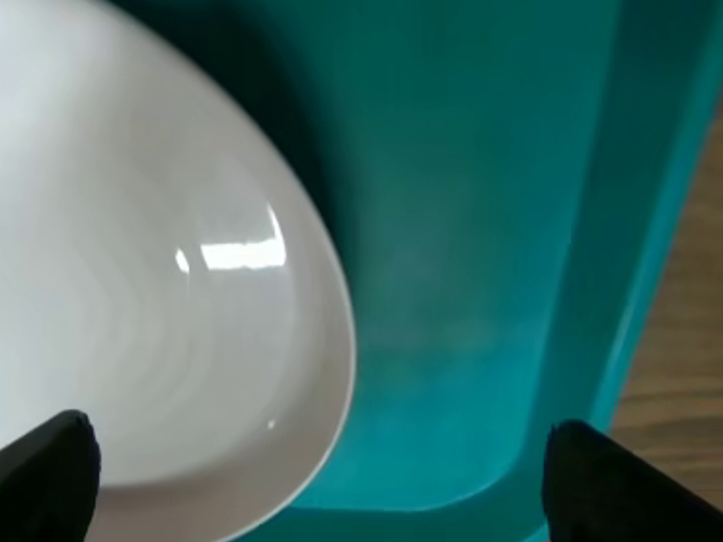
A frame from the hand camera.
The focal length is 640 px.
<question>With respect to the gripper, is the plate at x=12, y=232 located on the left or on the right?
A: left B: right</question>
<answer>A</answer>
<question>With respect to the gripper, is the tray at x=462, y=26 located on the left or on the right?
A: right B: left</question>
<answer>A</answer>
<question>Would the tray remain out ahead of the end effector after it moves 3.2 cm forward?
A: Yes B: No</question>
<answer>A</answer>
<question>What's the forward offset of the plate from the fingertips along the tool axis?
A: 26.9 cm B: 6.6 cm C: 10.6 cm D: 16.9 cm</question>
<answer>B</answer>
